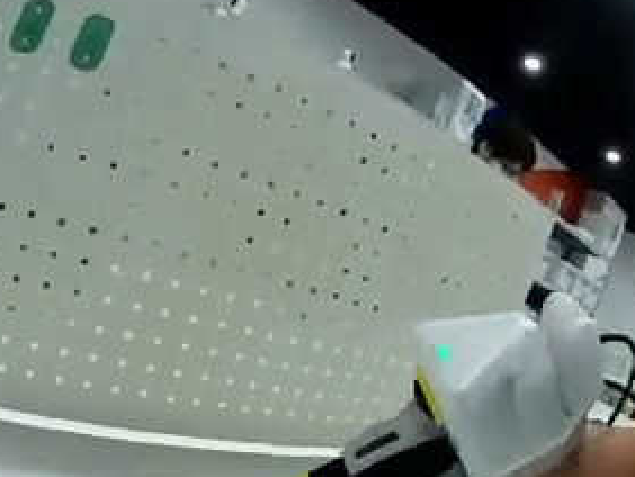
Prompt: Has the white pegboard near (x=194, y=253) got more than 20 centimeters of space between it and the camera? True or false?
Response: True

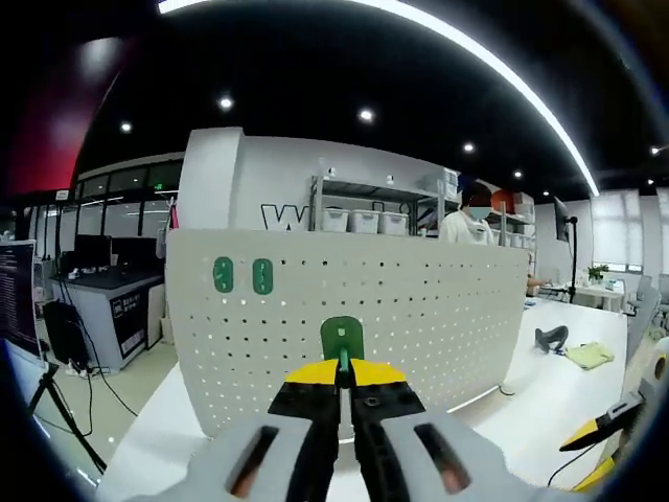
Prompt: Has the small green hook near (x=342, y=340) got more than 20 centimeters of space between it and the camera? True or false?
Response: False

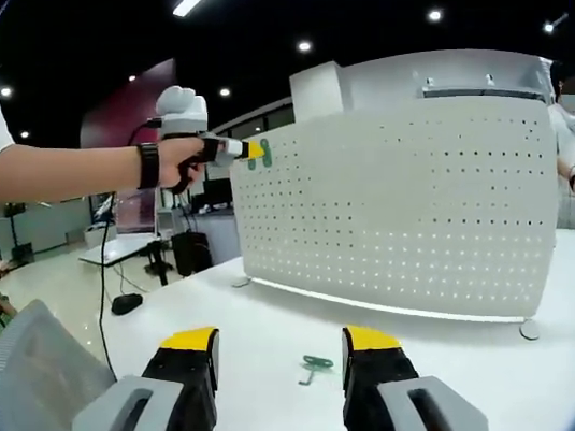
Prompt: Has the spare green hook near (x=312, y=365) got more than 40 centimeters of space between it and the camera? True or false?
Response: False

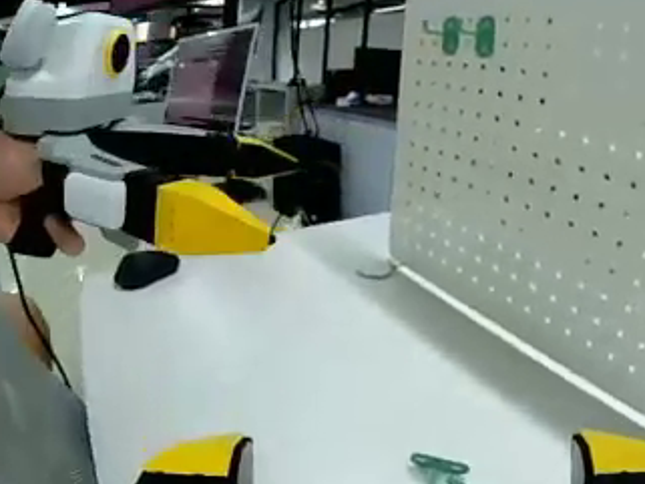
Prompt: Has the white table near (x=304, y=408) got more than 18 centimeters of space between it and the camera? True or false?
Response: True

